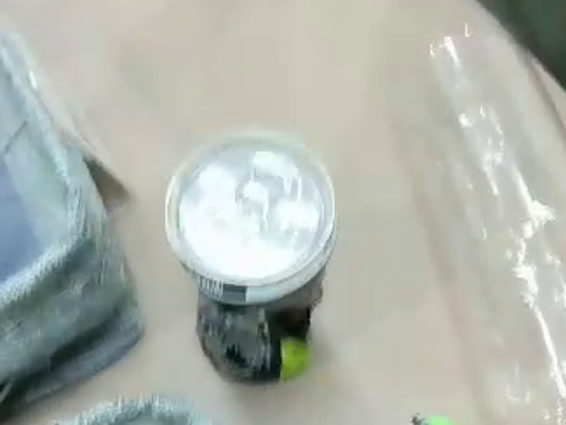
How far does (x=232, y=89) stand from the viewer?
1.302 ft

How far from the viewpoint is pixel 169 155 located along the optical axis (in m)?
0.368

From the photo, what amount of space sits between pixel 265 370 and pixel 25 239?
0.502ft

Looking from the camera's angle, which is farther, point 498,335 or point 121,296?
point 498,335

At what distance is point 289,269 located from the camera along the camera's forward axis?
0.191 meters

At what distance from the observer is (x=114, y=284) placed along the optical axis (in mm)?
272

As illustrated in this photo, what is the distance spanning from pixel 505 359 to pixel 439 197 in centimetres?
10.2

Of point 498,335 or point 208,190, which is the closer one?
point 208,190

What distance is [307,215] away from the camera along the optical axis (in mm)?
198

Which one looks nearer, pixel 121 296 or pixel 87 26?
pixel 121 296

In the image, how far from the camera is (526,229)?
0.971ft

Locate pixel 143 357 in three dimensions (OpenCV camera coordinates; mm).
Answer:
(-69, 72, 304)

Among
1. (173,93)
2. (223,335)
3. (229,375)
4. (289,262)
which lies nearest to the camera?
(289,262)

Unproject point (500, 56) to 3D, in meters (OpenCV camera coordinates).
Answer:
(0.118, -0.085, 0.324)

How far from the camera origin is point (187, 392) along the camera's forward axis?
296 mm

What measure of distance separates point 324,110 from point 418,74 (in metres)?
0.075

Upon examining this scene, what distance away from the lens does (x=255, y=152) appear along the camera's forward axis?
0.683 feet

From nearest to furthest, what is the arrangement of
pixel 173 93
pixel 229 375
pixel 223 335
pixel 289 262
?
1. pixel 289 262
2. pixel 223 335
3. pixel 229 375
4. pixel 173 93

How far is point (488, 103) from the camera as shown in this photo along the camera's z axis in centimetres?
32.2

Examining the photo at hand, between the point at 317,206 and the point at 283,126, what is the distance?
0.191m

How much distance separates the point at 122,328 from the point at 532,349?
204 mm

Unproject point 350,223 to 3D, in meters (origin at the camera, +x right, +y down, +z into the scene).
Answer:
(0.038, 0.006, 0.351)

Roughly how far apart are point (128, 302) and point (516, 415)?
0.675 feet
